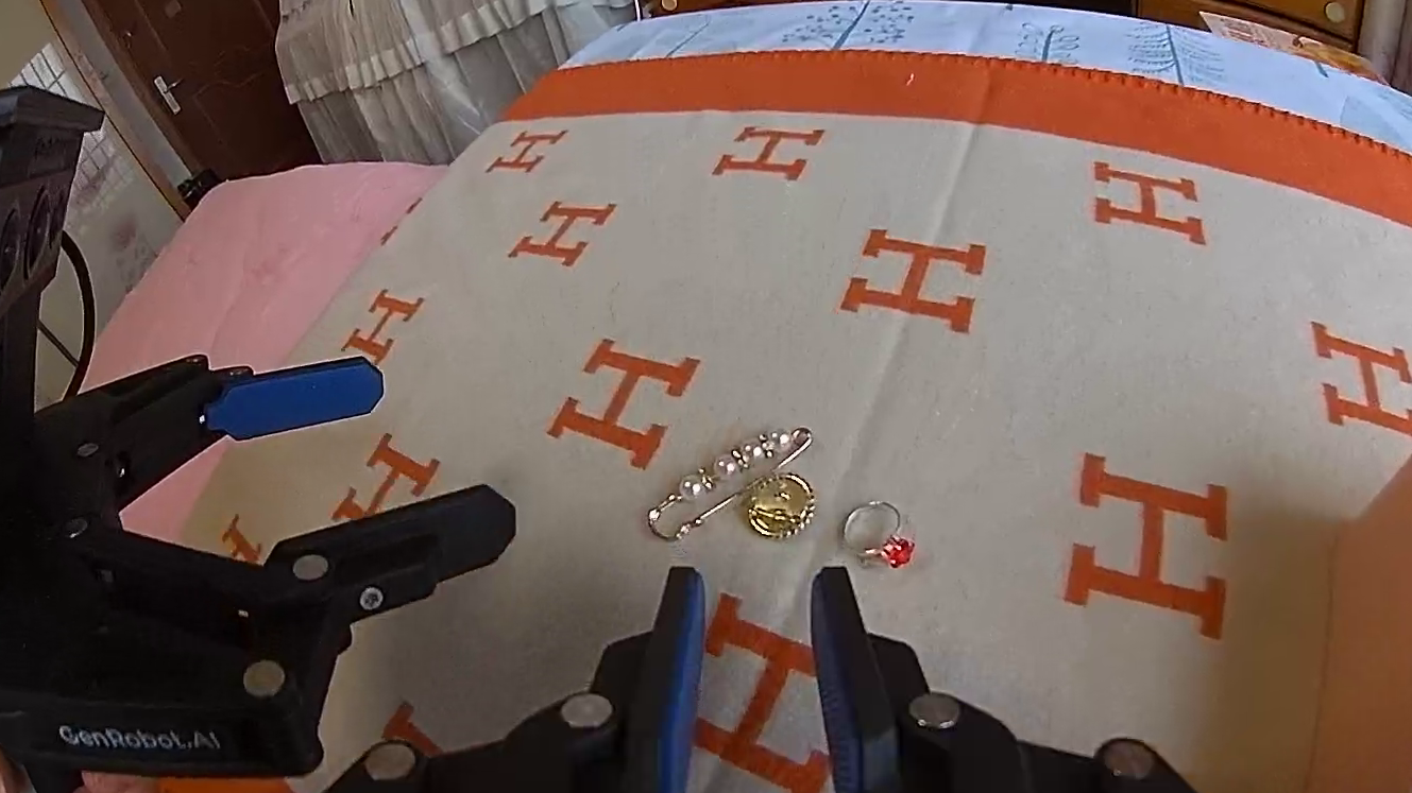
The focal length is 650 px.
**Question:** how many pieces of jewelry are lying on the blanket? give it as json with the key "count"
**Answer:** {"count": 3}

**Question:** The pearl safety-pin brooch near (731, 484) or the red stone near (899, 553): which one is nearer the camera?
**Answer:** red stone

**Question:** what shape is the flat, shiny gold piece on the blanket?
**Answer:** round, like a disc

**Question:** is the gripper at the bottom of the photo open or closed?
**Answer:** it's open, with a gap between its two fingers.

